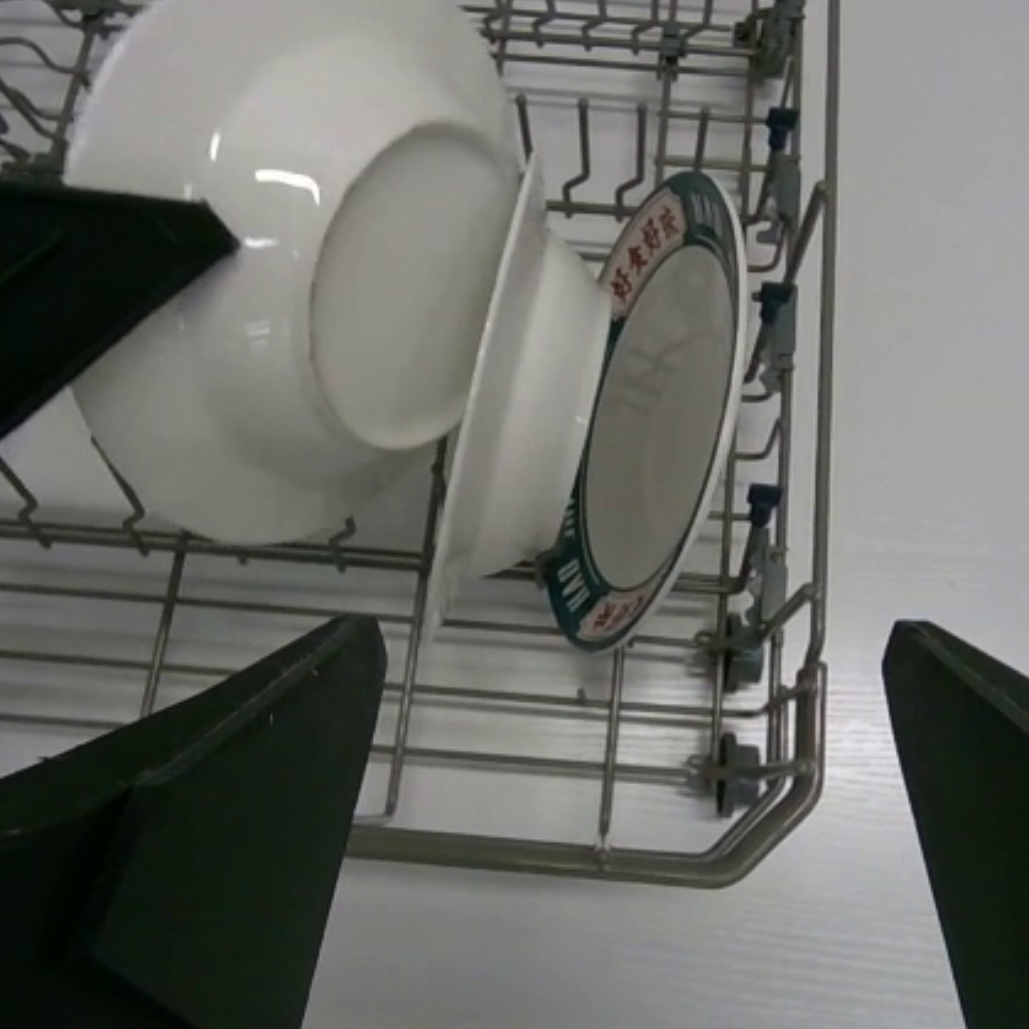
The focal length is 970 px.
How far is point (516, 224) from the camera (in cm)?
29.4
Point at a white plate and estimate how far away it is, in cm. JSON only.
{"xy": [676, 278], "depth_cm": 37.0}
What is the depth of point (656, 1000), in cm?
40.0
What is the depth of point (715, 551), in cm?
46.1
